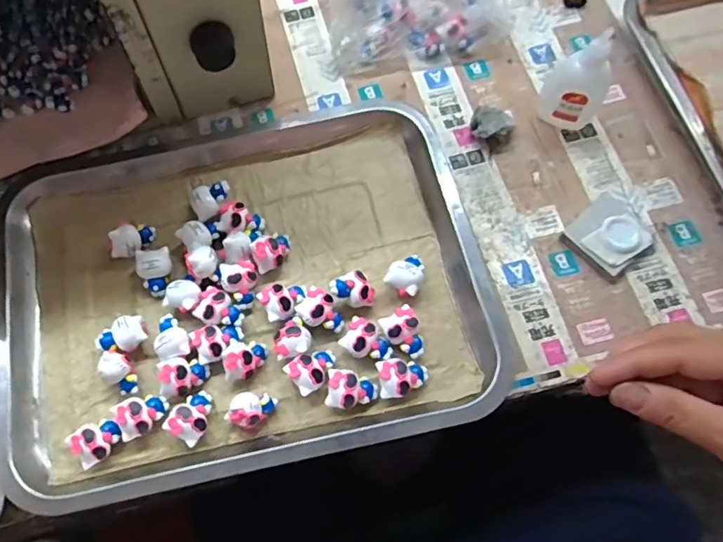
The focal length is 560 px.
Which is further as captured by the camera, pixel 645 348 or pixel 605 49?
pixel 605 49

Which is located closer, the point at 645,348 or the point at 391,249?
the point at 645,348

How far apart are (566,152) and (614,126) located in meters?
0.049

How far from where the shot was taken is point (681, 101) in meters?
0.461

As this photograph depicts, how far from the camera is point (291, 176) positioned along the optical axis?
45.3 centimetres

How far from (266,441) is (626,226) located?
0.303 metres

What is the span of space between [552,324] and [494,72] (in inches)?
8.97

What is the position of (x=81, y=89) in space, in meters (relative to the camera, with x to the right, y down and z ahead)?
(-0.240, -0.155, 0.463)

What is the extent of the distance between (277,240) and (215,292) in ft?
0.206

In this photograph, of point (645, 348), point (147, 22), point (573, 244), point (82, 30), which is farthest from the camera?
point (82, 30)

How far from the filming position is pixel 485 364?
39.4cm

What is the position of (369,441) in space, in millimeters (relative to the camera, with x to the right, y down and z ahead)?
(5, 112, 363)

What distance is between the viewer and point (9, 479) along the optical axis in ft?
1.105

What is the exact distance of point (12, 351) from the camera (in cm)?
37.0

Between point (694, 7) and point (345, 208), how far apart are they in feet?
1.134

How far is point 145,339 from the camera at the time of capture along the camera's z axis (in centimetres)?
39.1

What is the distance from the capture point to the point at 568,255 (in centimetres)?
43.8

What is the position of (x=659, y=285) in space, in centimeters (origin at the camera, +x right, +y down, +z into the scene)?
(21.5, 1.1, 42.8)

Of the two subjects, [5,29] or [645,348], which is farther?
[5,29]

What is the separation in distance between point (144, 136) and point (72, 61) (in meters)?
0.090

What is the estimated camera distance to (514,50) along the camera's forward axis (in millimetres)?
508

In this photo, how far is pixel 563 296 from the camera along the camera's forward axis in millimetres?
423

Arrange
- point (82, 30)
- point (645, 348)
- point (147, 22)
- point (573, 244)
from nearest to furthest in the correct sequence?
point (645, 348) < point (147, 22) < point (573, 244) < point (82, 30)
